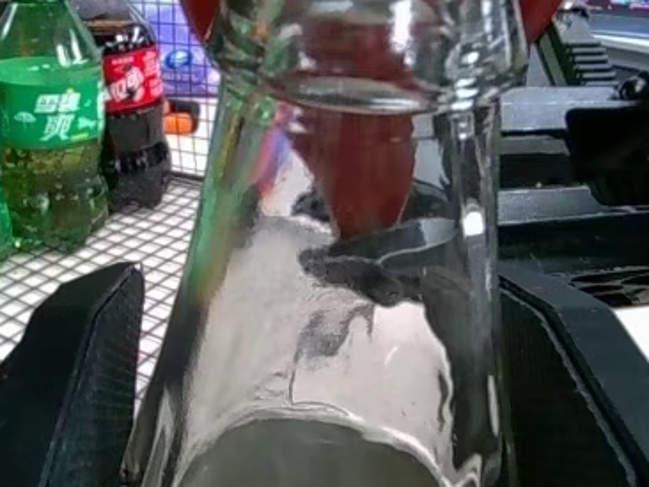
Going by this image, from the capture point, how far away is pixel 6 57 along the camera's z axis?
33.1cm

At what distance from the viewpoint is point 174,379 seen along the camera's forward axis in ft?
0.256

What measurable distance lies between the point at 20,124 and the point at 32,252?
79mm

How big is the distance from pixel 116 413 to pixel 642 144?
0.108 m

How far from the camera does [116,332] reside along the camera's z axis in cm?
8.3

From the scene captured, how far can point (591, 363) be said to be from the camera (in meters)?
0.074

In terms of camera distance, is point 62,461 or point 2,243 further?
point 2,243

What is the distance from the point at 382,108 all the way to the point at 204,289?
2.8cm

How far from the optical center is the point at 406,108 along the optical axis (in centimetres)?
7.2

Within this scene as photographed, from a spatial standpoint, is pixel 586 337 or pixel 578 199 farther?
pixel 578 199

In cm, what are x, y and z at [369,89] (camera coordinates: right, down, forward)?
(0.4, -1.5, 7.1)

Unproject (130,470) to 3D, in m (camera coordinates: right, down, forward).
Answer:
(-0.023, 0.027, 0.081)

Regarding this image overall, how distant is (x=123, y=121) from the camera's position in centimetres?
40.5

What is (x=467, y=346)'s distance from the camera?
0.245 feet

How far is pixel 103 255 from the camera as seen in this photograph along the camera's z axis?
0.389 meters

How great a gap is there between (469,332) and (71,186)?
33.6 centimetres

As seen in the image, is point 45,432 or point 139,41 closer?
point 45,432

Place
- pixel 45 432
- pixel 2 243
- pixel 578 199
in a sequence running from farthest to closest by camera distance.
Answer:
pixel 2 243
pixel 578 199
pixel 45 432

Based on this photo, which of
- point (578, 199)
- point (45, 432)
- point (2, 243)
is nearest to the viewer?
point (45, 432)

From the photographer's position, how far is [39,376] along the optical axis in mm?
68

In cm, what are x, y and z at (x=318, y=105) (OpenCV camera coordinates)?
(-0.1, -1.4, 7.2)

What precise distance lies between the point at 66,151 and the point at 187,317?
30.8 centimetres

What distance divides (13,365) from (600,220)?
0.097m
